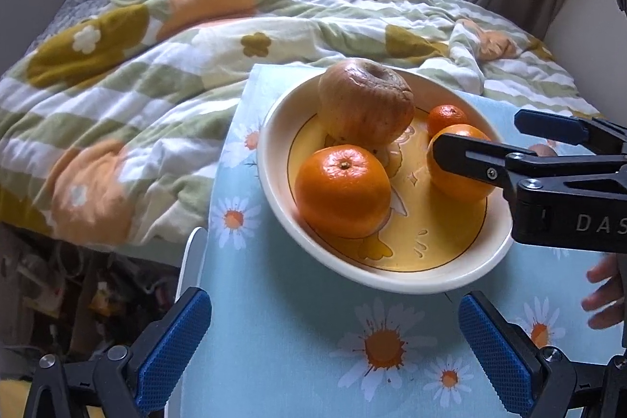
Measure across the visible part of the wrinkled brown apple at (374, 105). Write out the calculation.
Actual span: about 6.5 cm
Opposite edges: (318, 93), (413, 114)
Span in the image = sqrt((413 - 318)^2 + (114 - 93)^2) = 97 px
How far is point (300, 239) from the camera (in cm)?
15.6
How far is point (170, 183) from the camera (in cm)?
38.9
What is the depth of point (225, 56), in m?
0.514
